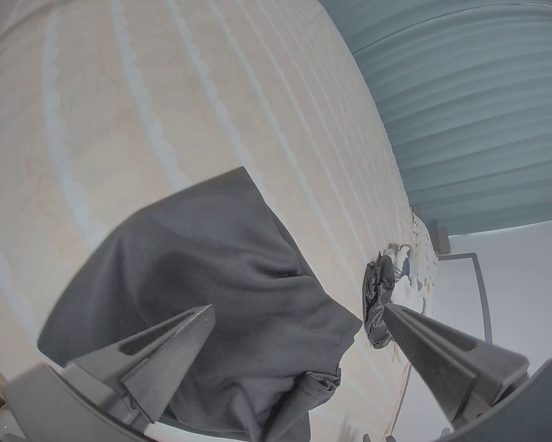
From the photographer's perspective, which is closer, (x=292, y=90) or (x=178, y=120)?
(x=178, y=120)

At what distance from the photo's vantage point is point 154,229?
11.8cm

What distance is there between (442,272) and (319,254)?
1341mm

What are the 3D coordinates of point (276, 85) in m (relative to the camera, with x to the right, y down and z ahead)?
(-0.004, -0.212, 0.250)

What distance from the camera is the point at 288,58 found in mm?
287

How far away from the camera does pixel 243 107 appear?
201 mm

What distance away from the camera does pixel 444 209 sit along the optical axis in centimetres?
116.9

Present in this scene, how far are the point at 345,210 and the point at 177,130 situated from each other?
303mm

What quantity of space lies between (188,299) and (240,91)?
231 mm

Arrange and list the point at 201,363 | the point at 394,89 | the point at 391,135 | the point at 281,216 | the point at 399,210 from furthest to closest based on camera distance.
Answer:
1. the point at 391,135
2. the point at 394,89
3. the point at 399,210
4. the point at 281,216
5. the point at 201,363

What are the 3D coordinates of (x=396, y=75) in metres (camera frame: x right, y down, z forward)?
(0.814, -1.030, 0.907)

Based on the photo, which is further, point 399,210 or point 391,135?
point 391,135

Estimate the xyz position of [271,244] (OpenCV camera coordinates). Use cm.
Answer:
(-0.5, 2.1, 16.9)

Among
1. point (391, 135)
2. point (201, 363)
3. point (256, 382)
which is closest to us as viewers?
point (201, 363)

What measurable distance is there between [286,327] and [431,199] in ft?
5.43

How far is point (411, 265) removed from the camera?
452mm

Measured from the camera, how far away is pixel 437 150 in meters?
1.00

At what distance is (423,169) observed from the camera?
1128 mm

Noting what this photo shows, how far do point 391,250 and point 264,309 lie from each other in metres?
0.47

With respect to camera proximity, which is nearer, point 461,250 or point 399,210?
point 399,210

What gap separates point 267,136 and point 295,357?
26.1cm

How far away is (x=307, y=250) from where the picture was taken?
246 mm

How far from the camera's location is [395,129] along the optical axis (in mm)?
1123
